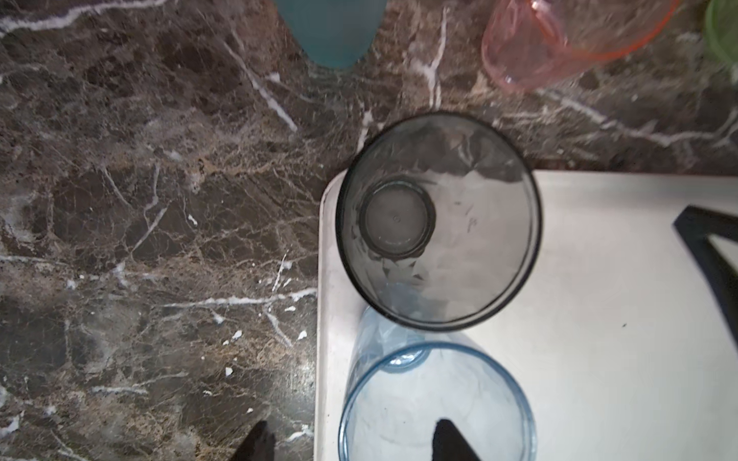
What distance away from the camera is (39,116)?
264 millimetres

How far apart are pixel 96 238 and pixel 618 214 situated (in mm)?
424

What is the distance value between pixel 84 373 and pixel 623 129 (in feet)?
1.582

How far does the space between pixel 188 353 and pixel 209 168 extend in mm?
146

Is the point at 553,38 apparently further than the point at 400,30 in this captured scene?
No

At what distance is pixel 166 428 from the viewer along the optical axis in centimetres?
28.1

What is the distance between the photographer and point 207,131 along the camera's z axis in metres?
0.272

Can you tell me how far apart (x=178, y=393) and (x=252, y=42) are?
277 mm

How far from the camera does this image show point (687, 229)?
20.4 cm

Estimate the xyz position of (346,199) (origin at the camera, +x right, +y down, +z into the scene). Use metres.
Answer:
(-0.010, -0.012, 0.140)

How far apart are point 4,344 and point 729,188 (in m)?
0.602

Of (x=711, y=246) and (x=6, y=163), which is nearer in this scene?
(x=711, y=246)

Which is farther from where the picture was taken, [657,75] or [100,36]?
[657,75]

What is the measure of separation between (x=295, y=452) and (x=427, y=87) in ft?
0.998

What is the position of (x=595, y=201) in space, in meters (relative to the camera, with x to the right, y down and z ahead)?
(0.179, -0.021, 0.286)

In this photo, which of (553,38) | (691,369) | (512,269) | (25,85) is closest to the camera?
(512,269)

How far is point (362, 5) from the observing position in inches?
7.20

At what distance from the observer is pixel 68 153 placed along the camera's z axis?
26.7 cm

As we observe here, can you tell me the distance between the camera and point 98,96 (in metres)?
0.266

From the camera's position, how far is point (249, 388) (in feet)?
0.928

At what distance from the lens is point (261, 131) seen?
0.899 ft

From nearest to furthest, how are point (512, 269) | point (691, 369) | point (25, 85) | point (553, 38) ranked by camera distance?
point (512, 269) → point (553, 38) → point (25, 85) → point (691, 369)

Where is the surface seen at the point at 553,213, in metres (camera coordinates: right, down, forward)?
(0.146, -0.012, 0.285)
